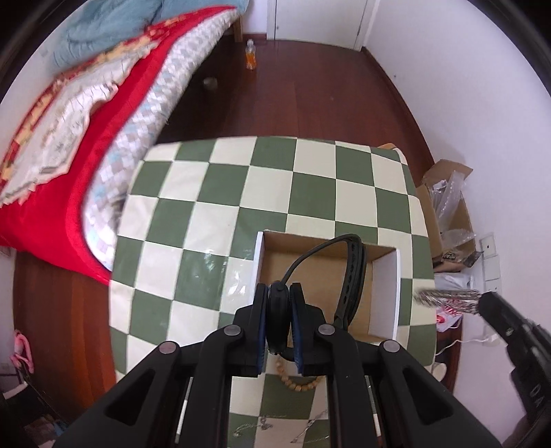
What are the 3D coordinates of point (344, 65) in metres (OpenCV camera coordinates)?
(0.547, -1.349, 1.236)

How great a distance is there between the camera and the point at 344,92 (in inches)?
42.90

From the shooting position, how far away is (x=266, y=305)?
0.10m

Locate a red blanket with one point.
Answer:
[102,127]

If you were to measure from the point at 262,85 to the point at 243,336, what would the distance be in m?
1.38

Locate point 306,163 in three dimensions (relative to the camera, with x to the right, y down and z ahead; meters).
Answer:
(0.051, -0.121, 0.353)

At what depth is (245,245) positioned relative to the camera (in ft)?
0.99

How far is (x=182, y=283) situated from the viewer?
28.1 centimetres

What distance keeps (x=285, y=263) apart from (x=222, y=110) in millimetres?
1027

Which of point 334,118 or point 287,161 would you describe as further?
point 334,118

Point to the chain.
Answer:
[448, 297]

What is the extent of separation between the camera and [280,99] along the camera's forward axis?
3.356 ft

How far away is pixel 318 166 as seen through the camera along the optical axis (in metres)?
0.35

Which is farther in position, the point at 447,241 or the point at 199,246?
the point at 447,241

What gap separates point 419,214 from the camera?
1.097 feet

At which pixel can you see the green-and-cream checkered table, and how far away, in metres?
(214, 213), 0.317 metres

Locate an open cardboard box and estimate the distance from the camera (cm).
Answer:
[309, 275], 29.3 cm

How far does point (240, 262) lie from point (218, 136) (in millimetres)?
833

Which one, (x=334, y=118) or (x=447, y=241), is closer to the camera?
(x=447, y=241)

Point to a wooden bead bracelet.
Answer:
(299, 382)

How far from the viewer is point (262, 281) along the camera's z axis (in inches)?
11.28

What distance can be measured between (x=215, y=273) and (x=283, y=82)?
1.29m
